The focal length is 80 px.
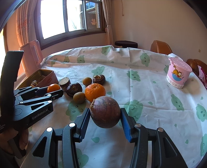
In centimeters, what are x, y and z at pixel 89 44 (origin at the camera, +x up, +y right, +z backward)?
(102.6, -34.8, -158.3)

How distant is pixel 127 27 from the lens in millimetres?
1719

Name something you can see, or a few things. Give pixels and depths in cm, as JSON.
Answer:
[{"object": "round purple-brown passion fruit", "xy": [105, 111], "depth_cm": 9.6}]

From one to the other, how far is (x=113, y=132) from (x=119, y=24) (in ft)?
8.582

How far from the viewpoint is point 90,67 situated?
0.305 m

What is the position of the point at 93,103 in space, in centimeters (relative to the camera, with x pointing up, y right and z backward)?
(-2.0, -1.5, -10.8)

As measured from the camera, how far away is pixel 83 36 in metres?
1.364

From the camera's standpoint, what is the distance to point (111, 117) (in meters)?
0.096

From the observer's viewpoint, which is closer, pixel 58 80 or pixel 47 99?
pixel 47 99

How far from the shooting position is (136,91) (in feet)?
0.625

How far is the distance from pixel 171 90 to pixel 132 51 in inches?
8.72

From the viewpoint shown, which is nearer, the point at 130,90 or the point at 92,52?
the point at 130,90

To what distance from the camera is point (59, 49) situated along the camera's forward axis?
107.0cm

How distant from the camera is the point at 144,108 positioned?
15.3 centimetres

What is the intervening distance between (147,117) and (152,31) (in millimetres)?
2392

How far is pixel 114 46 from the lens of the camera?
216.5 centimetres

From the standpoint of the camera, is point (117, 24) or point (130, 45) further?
point (117, 24)

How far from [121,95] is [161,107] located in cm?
10.7
